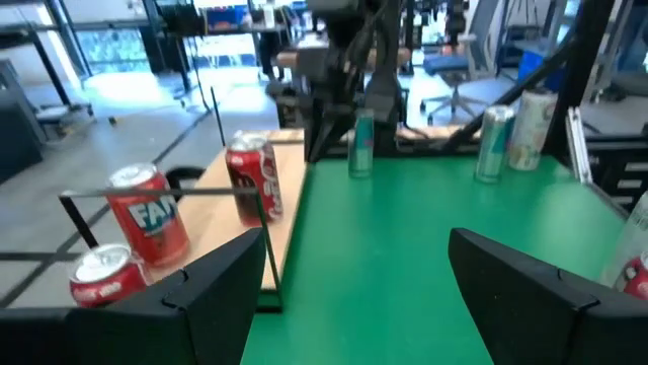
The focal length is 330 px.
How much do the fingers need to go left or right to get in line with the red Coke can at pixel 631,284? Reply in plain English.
Lining my fingers up with the red Coke can at pixel 631,284 takes a sideways move of 10.3 inches to the right.
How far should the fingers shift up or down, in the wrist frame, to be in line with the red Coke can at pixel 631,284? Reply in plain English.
Measured in the wrist cam image, the red Coke can at pixel 631,284's vertical distance from the end effector's aim line is 5.0 inches down.
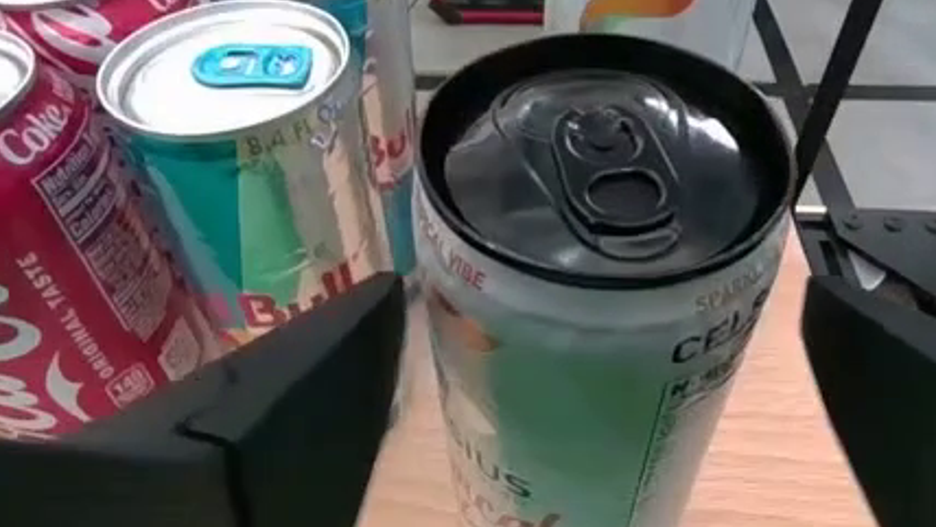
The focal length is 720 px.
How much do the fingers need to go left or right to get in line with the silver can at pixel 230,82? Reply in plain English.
Lining my fingers up with the silver can at pixel 230,82 takes a sideways move of 2.9 inches to the left.
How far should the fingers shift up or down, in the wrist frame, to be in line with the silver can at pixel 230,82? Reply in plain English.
Measured in the wrist cam image, the silver can at pixel 230,82's vertical distance from the end effector's aim line is 0.9 inches up.
